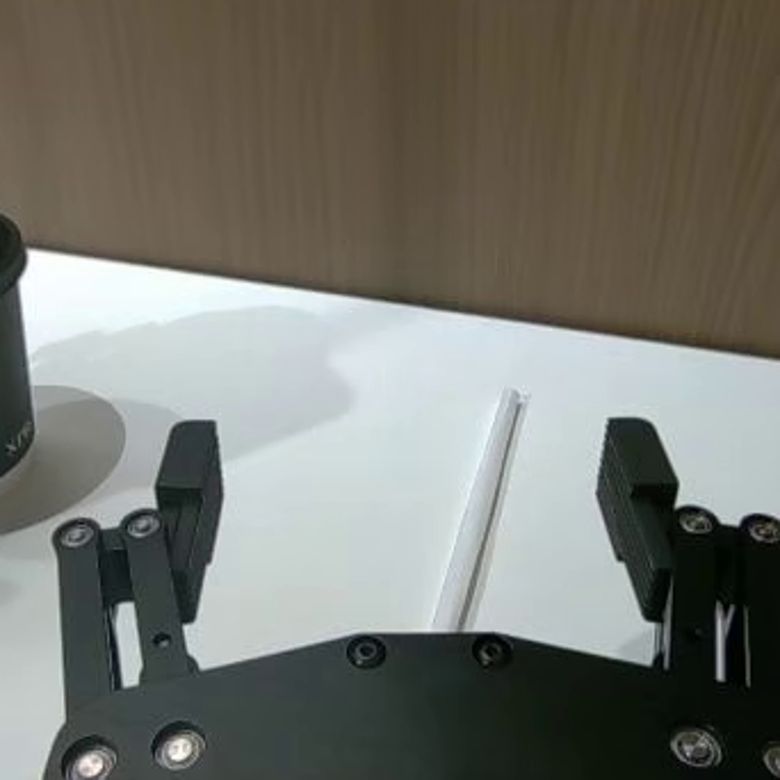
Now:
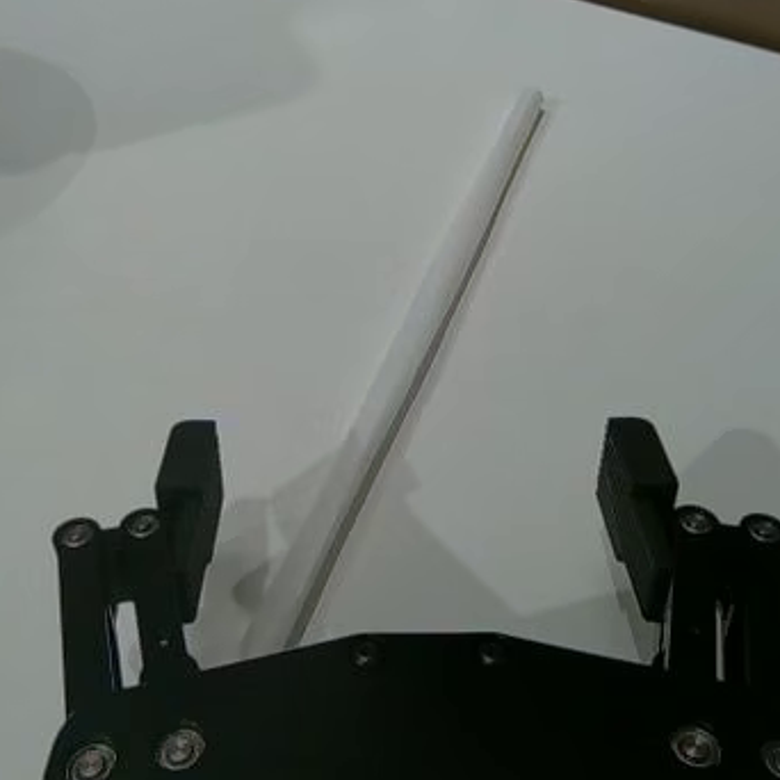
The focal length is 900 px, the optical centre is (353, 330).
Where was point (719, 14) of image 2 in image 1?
[629, 323]
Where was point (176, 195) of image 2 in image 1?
[268, 491]
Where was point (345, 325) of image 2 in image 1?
[405, 569]
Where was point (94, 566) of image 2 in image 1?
on the gripper
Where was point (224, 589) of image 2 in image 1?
hidden
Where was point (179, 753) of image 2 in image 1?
on the gripper
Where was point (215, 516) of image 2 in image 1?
on the gripper
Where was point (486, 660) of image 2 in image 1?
on the gripper
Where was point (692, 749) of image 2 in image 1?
on the gripper
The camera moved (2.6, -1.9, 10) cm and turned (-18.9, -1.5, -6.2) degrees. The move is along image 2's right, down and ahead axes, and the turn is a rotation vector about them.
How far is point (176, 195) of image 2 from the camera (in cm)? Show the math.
Same point in image 1: (268, 491)
Lens distortion: small
Corrected for the turn = (268, 491) rotated by (18.9, 1.5, 6.2) degrees = (291, 183)
Disparity in x = 291 - 176 = 115 px
Pixels from centre = 291 - 353 = -62 px
Depth = (focal length × move right - pixels from centre × move ahead) / disparity = (900 × 2.6 - (-62) × 10) / 115 = (2340 - (-620)) / 115 = 2960 / 115 = 25.7 cm
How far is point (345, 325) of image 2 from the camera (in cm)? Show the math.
Same point in image 1: (405, 569)
Lens distortion: small
Corrected for the turn = (405, 569) rotated by (18.9, 1.5, 6.2) degrees = (417, 273)
Disparity in x = 417 - 345 = 72 px
Pixels from centre = 417 - 353 = 64 px
Depth = (focal length × move right - pixels from centre × move ahead) / disparity = (900 × 2.6 - 64 × 10) / 72 = (2340 - 640) / 72 = 1700 / 72 = 23.6 cm
